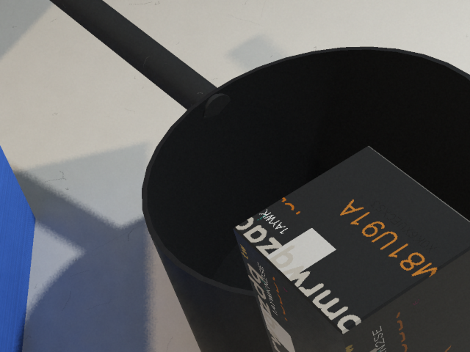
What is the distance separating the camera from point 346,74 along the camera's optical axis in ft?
2.246

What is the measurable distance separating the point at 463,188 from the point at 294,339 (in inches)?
11.16

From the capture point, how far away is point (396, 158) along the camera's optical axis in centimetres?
71.8

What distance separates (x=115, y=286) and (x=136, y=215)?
65mm

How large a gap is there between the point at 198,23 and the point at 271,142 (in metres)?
0.265

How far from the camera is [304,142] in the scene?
0.719m

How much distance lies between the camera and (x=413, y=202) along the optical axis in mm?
422

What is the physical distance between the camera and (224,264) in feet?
2.365

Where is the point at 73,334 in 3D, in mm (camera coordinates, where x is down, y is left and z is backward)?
(100, 102, -711)

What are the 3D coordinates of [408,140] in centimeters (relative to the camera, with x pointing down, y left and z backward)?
(-2.2, -10.8, -70.2)

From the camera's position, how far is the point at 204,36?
93.0 centimetres

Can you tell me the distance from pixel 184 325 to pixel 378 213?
29.7 centimetres

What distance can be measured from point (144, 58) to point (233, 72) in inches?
7.46

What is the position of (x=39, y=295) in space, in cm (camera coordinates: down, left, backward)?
(7.9, 12.9, -74.5)

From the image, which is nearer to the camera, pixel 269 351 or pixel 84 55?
pixel 269 351

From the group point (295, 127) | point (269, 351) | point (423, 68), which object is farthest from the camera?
point (295, 127)

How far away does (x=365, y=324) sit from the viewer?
38.8 cm

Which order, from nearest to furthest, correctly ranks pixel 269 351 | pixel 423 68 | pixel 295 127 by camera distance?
1. pixel 269 351
2. pixel 423 68
3. pixel 295 127

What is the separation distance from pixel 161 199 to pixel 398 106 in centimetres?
15.9

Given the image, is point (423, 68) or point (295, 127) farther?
point (295, 127)

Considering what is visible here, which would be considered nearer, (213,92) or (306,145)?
(213,92)

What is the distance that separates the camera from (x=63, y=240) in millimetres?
780

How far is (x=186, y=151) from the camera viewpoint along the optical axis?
668 mm
